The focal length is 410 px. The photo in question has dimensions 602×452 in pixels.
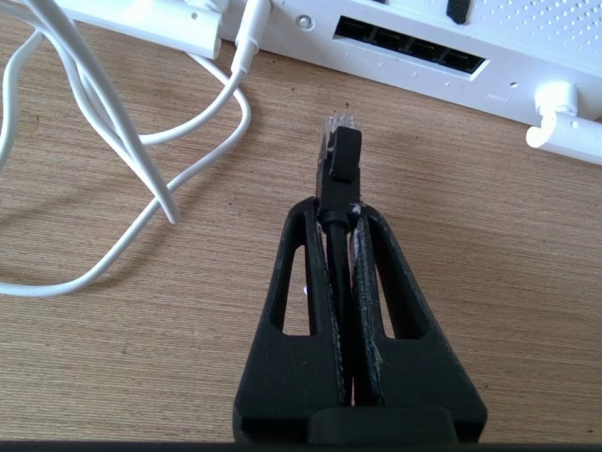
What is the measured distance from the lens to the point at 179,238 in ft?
0.414

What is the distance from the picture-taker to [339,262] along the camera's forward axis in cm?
10.0

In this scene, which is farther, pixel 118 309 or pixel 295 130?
pixel 295 130

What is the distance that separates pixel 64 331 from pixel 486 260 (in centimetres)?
13.7

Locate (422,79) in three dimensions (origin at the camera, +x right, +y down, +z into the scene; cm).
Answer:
(4.5, -5.4, 15.1)

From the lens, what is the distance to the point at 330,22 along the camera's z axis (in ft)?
0.443

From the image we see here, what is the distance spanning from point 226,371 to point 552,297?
11.6cm

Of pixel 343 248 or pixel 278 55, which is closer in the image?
pixel 343 248

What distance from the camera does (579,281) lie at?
0.484 ft

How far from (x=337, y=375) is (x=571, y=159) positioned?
14.9 centimetres

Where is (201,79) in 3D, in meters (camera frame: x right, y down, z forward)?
(-0.035, -0.052, 0.145)

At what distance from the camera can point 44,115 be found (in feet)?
0.426

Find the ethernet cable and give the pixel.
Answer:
[338,164]

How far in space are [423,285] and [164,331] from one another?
0.275 ft

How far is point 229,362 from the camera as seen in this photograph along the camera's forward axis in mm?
118

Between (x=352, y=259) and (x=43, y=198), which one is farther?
(x=43, y=198)

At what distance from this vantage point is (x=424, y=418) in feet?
0.198

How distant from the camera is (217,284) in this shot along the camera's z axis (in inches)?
4.89

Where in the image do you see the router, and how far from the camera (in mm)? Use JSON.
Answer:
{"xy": [524, 56], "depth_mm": 134}
